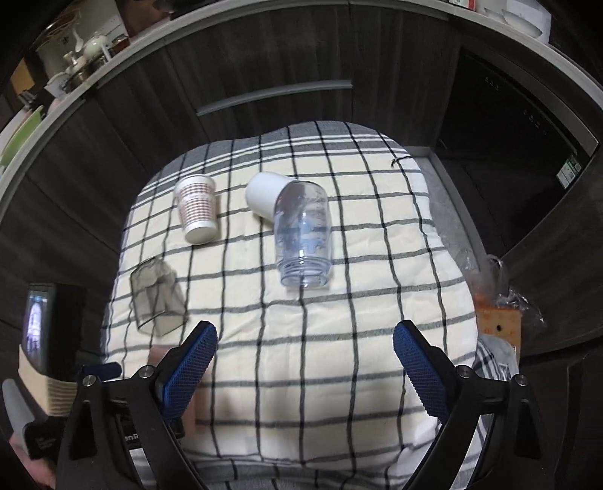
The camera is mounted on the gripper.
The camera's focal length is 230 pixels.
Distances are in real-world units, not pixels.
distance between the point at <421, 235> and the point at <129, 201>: 1090 millimetres
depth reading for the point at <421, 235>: 305 millimetres
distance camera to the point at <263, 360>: 258 millimetres
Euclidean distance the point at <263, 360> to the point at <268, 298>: 80 millimetres
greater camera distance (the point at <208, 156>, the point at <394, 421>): The point at <208, 156>
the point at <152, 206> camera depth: 403 millimetres
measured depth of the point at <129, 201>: 791 millimetres
